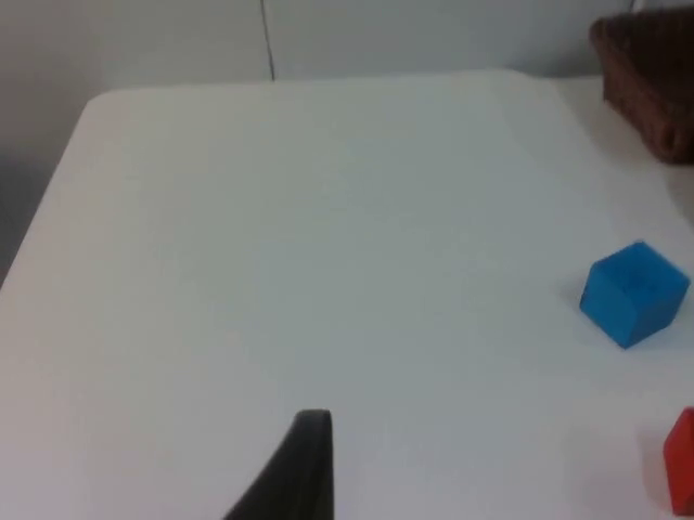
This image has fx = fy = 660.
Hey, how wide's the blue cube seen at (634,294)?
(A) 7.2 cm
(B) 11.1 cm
A
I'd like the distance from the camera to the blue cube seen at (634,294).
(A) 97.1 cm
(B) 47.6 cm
B
